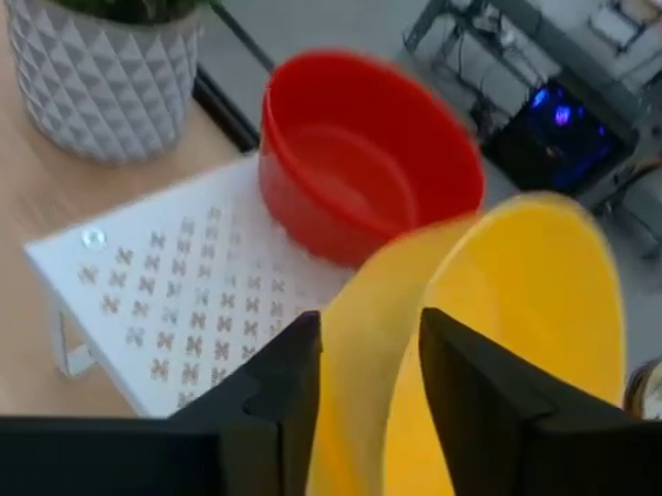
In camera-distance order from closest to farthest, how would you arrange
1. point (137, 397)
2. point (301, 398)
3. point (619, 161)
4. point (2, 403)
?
point (301, 398), point (137, 397), point (2, 403), point (619, 161)

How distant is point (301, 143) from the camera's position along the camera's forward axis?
246 millimetres

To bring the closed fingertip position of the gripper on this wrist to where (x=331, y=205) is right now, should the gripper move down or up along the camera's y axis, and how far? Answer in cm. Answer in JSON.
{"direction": "up", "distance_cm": 3.6}

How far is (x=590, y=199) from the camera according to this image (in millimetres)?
2460

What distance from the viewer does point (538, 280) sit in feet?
0.522

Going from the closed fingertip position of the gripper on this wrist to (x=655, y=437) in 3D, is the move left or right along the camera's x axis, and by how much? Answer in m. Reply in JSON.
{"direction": "right", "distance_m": 0.021}

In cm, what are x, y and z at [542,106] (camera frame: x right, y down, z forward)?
(96.3, -64.4, 204.4)

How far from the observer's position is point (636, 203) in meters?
2.486

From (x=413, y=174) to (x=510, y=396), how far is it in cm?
21.0

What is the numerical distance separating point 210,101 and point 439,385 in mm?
407

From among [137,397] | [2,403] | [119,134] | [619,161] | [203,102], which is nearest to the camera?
[137,397]

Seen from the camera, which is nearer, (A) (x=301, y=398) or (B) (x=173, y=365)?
(A) (x=301, y=398)

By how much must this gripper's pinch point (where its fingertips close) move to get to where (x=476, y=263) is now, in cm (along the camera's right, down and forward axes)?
(4.3, -1.3, 4.8)

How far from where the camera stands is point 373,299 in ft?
0.388

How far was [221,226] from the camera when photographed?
213mm

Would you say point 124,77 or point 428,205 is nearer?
point 428,205

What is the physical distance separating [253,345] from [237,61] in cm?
191.0

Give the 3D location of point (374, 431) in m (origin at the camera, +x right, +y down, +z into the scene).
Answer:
(0.009, 0.039, 0.096)

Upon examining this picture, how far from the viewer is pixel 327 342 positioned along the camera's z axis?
12.2 centimetres

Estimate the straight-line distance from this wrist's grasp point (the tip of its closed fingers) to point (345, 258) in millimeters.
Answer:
110

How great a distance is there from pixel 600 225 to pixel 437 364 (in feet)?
8.953

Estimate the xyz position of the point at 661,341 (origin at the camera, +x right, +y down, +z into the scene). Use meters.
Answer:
(1.530, 0.431, 2.077)

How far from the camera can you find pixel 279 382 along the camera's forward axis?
68 millimetres

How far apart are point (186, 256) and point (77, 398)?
144 mm

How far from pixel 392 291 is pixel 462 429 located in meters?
0.041

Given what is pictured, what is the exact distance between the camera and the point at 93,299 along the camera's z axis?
0.559 feet
